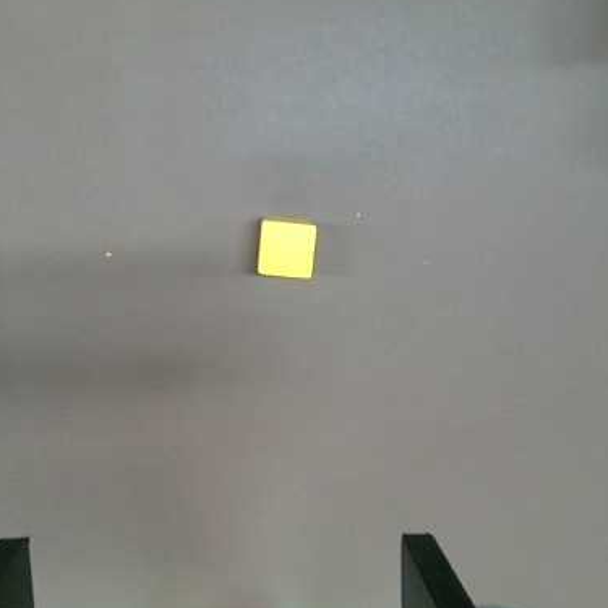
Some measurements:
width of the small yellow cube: 4.9 cm
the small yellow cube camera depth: 57.4 cm
